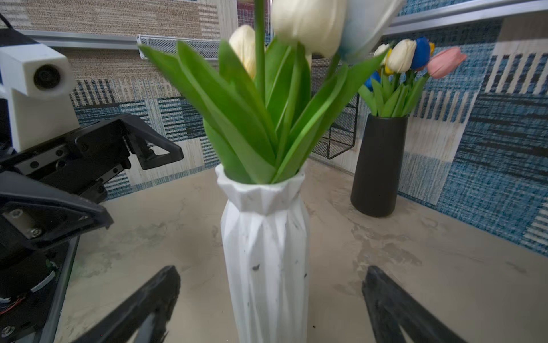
<question>Sweeping your gaze from the left side of the picture, which of the ribbed white vase at column 265, row 225 or the cream tulip at column 400, row 59 would you notice later?</question>
<answer>The cream tulip.</answer>
<question>Suppose a detector swapped the horizontal pixel positions of the taller white tulip at column 307, row 22 and the cream tulip at column 400, row 59, with x growing rightward. Would the x-value it gives the taller white tulip at column 307, row 22 be too large or too small?</question>
<answer>Too large.</answer>
<question>To widen the gap between the black vase at column 374, row 195 and the ribbed white vase at column 265, row 225 by nudging only the ribbed white vase at column 265, row 225, which side of the ribbed white vase at column 265, row 225 do you touch, left or right, in the camera's view?</question>
<answer>Right.</answer>
<question>Discarding the one that sits lower in the picture, which of the cream tulip at column 400, row 59 or the ribbed white vase at column 265, row 225 is kept?</question>
<answer>The cream tulip.</answer>
<question>If the lens is focused on the cream tulip at column 400, row 59, should I tell the photographer to turn the focus nearer or farther to sharpen the taller white tulip at column 307, row 22?</question>
<answer>Nearer.</answer>
<question>To push the black vase at column 374, row 195 off the farther of the photo's left and right edges, which side of it do I poke, right or left?</question>
<answer>Right.</answer>
